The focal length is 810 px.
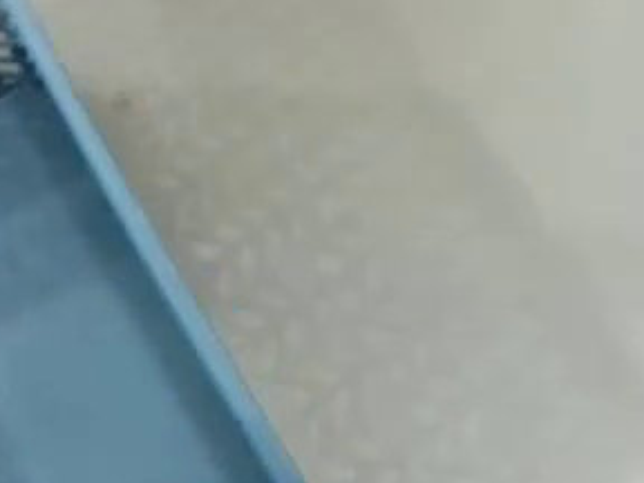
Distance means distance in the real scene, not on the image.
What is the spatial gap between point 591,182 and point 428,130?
2.93 inches

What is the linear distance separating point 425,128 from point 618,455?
0.521 feet

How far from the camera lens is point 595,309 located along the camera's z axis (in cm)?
32.4

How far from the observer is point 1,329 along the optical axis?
0.318 meters

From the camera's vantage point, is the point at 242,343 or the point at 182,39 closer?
the point at 242,343

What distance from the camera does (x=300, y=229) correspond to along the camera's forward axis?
0.332 metres

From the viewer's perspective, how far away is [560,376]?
31.7cm

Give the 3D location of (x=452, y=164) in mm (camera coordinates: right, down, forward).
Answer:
(56, -33, 339)

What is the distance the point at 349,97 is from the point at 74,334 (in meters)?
0.154

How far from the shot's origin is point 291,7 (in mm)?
357

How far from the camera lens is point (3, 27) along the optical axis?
305 millimetres

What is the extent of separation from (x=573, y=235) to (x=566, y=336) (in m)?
0.043

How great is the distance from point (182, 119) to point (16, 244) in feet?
0.295

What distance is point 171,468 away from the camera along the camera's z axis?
0.306m

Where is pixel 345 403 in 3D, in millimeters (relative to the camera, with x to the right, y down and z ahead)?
(10, 64, 314)

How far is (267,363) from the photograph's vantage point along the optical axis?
0.318 m

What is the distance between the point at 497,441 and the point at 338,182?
0.125 meters

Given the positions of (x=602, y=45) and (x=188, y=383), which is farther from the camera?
(x=602, y=45)

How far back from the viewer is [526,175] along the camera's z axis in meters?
0.338

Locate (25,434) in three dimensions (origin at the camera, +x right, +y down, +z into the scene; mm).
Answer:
(-121, 79, 308)
